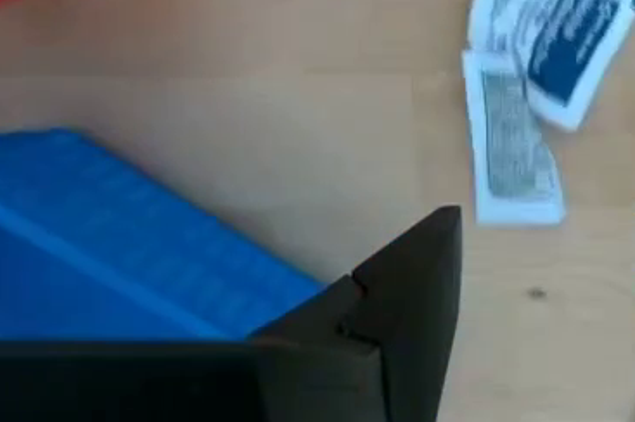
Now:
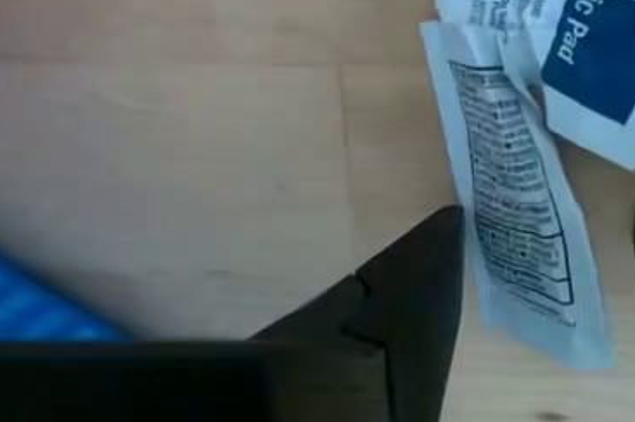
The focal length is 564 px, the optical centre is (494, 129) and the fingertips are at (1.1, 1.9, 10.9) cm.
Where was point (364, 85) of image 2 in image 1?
[425, 86]
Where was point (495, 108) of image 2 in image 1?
[502, 98]
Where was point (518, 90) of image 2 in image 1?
[515, 87]
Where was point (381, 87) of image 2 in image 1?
[435, 87]
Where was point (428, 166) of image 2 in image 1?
[459, 134]
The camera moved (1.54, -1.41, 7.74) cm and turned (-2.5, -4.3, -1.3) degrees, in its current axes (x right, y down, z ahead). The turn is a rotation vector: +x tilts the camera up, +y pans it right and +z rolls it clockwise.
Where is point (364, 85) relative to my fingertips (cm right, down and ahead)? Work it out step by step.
Match in image 1: (425, 86)
Lens distortion: small
Corrected for the turn = (425, 86) rotated by (2.5, 4.3, 1.3) degrees = (469, 60)
Disparity in x = 469 - 364 = 105 px
Pixels from centre = 469 - 494 = -25 px
Depth = (focal length × move right - pixels from centre × move ahead) / disparity = (564 × 1.54 - (-25) × 7.74) / 105 = (868.56 - (-193.5)) / 105 = 1062.06 / 105 = 10.1 cm
Right of the camera = (x - centre x) × depth / focal length = (364 - 494) × 10.1 / 564 = -2.3 cm
Down from the camera = (y - centre y) × depth / focal length = (85 - 129) × 10.1 / 564 = -0.8 cm
Offset = (right, down, depth) - fingertips = (-2.3, -0.8, 10.1) - (1.1, 1.9, 10.9) = (-3.4, -2.7, -0.8) cm
Between the fingers? no
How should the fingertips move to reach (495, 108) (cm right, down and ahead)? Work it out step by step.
Match in image 1: (502, 98)
Lens distortion: small
Corrected for the turn = (502, 98) rotated by (2.5, 4.3, 1.3) degrees = (546, 74)
Disparity in x = 546 - 495 = 51 px
Pixels from centre = 546 - 494 = 52 px
Depth = (focal length × move right - pixels from centre × move ahead) / disparity = (564 × 1.54 - 52 × 7.74) / 51 = (868.56 - 402.48) / 51 = 466.08 / 51 = 9.1 cm
Right of the camera = (x - centre x) × depth / focal length = (495 - 494) × 9.1 / 564 = 0.0 cm
Down from the camera = (y - centre y) × depth / focal length = (108 - 129) × 9.1 / 564 = -0.3 cm
Offset = (right, down, depth) - fingertips = (0.0, -0.3, 9.1) - (1.1, 1.9, 10.9) = (-1.1, -2.2, -1.8) cm
Between the fingers? no
